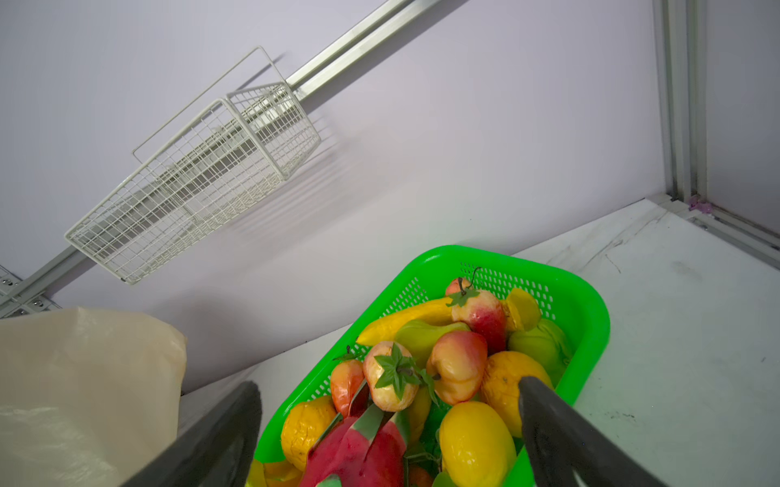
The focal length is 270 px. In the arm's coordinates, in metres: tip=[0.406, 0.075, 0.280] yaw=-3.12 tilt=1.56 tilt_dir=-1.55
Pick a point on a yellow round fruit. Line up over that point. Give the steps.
Yellow round fruit: pixel (475, 438)
Where the gripper would land: below the image
Offset right in the image ≈ -0.009 m
Offset up in the image ≈ 0.057 m
Image right, in the arm's axes = (cos(yaw), sin(yaw)) = (cos(-3.12), sin(-3.12)) = (-1.000, -0.022)
Image up, in the arm's axes = (-sin(yaw), cos(yaw)) = (0.022, -1.000)
Move = offset right · image right + offset up · image up = -0.009 · (-1.000, -0.022) + 0.057 · (0.022, -1.000) = (0.010, -0.057) m
Goal = tip + move = (0.406, 0.075) + (0.010, -0.057) = (0.416, 0.018) m
Distance to move = √(0.010² + (-0.057)²) = 0.058 m
Lined up before the move (within 0.02 m)? 0.058 ≥ 0.02, so no
